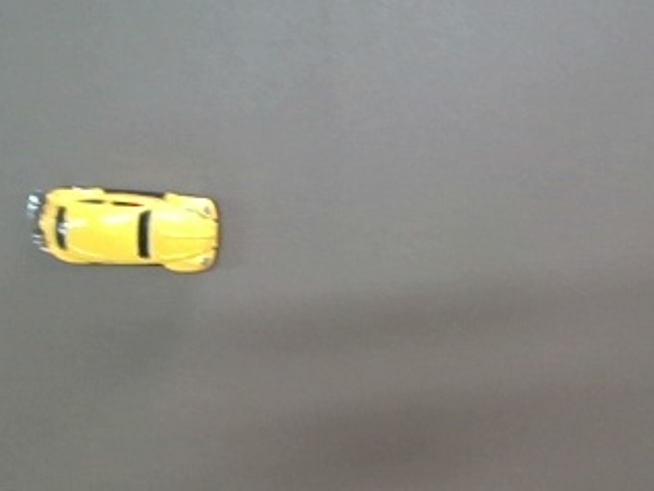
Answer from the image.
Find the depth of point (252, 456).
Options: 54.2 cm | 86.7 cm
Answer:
54.2 cm
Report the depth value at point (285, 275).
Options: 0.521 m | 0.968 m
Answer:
0.521 m
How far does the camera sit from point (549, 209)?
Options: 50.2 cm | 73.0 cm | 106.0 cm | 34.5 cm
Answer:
50.2 cm
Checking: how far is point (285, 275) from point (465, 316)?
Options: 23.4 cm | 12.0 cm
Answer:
12.0 cm
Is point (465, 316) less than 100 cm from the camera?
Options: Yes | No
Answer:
Yes
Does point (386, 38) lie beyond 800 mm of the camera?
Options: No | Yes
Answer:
No
